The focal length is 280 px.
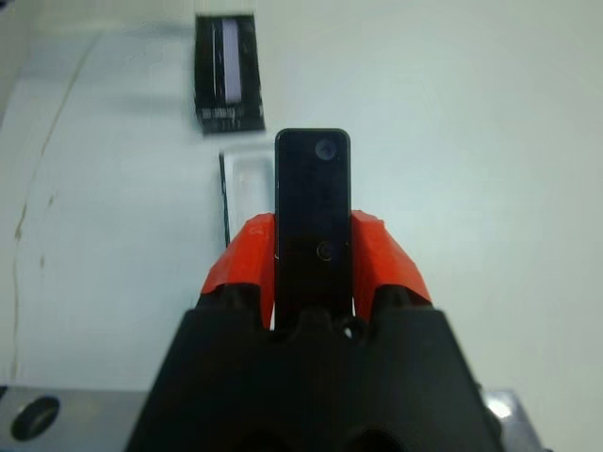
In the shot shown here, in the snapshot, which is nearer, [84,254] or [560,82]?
[84,254]

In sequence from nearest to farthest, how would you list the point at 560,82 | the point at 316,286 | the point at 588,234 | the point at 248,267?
the point at 248,267, the point at 316,286, the point at 588,234, the point at 560,82

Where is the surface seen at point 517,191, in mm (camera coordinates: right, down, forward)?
(181, -46, 244)

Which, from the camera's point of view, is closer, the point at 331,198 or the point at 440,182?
the point at 331,198

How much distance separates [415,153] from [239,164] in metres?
0.151

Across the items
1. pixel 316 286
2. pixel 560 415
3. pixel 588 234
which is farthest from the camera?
pixel 588 234

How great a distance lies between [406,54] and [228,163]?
21.7 cm

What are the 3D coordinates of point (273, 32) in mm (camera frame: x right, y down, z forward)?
(-37, -209, 276)

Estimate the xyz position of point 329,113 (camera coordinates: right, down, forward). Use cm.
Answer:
(1.7, -11.7, 25.3)

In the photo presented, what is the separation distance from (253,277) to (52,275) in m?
0.206

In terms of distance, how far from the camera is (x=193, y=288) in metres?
0.201

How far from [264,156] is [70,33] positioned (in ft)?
0.801

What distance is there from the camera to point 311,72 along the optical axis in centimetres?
26.5

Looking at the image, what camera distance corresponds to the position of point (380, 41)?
28.4cm

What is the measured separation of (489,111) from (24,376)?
0.426 metres

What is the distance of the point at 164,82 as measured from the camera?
25.2 cm

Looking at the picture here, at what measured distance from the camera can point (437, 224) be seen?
0.229m

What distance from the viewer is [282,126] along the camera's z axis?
24.4cm

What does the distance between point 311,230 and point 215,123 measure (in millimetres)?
165

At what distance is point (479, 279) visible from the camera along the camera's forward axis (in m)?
0.219

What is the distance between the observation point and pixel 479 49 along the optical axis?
0.290 meters

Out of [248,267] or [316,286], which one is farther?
[316,286]

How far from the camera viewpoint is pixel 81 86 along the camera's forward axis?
24.4 centimetres
